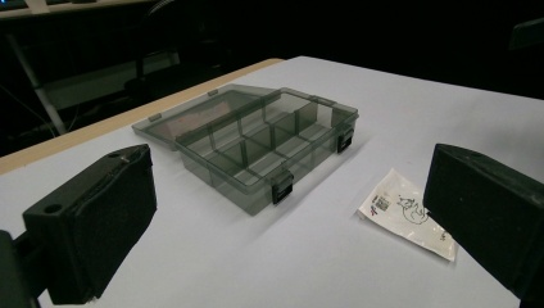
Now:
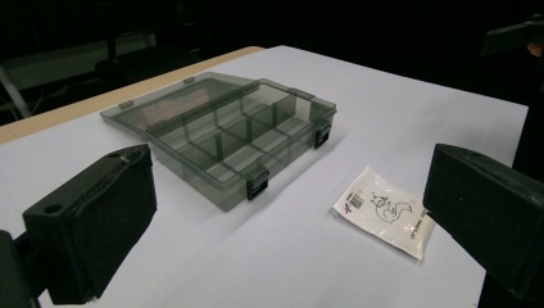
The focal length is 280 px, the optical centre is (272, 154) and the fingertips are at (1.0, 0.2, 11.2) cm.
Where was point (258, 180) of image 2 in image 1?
[283, 184]
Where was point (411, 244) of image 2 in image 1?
[441, 245]
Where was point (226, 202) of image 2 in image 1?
[252, 206]
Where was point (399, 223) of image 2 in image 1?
[428, 225]
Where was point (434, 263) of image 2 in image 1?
[467, 265]
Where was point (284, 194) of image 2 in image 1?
[309, 198]
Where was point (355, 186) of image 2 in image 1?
[380, 189]
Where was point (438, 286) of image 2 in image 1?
[473, 289]
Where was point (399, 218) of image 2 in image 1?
[428, 220]
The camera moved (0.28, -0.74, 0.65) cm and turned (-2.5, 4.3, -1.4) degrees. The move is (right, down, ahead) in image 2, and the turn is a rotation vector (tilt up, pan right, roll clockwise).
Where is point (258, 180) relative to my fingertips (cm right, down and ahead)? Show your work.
In image 1: (283, 184)
Lens distortion: small
With the camera's turn undone = (283, 184) rotated by (2.5, -4.3, 1.4) degrees = (261, 172)
Disparity in y = 172 - 180 = -8 px, too small to triangulate
Depth by eye ≈ 26.8 cm
Right of the camera = (x - centre x) * depth / focal length = (258 - 272) * 26.8 / 280 = -1.3 cm
Down from the camera = (y - centre y) * depth / focal length = (180 - 154) * 26.8 / 280 = 2.5 cm
Offset = (right, down, depth) - fingertips = (-1.3, 2.5, 26.8) - (1.0, 0.2, 11.2) = (-2.3, 2.3, 15.6) cm
Would the fingertips close on that exact spot? no
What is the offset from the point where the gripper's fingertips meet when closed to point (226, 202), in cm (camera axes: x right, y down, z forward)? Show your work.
In image 1: (252, 206)
Lens distortion: small, but the parallax is too slight for a reliable depth
Depth by eye ≈ 26.1 cm
Right of the camera = (x - centre x) * depth / focal length = (226 - 272) * 26.1 / 280 = -4.3 cm
Down from the camera = (y - centre y) * depth / focal length = (202 - 154) * 26.1 / 280 = 4.5 cm
Offset = (right, down, depth) - fingertips = (-4.3, 4.5, 26.1) - (1.0, 0.2, 11.2) = (-5.3, 4.3, 14.9) cm
Would the fingertips close on that exact spot? no
